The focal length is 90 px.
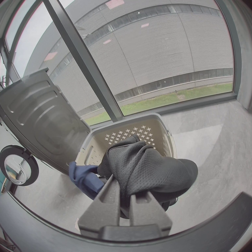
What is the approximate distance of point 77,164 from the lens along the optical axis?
0.317 meters

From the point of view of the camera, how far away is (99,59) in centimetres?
64.3

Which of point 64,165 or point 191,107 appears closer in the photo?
point 64,165

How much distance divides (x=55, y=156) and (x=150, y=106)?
3.067 ft

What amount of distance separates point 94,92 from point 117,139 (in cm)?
50.8

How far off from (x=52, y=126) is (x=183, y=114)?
1052 mm

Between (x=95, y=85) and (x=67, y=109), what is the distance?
0.318 meters

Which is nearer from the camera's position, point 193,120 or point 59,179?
point 193,120

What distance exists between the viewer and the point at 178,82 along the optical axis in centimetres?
68.4

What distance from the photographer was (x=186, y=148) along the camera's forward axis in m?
0.502

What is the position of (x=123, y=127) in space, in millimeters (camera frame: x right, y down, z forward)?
(-12, 8, 411)

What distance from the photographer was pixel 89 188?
0.240 metres

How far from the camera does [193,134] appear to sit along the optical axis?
0.550m

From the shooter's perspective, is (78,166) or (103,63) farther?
(103,63)

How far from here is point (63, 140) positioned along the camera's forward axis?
445 millimetres

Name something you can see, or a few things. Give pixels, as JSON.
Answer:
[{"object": "dark mesh garment", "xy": [149, 167]}]

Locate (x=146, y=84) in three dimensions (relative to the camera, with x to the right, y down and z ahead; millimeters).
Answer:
(199, -398, 755)

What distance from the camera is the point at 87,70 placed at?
584mm
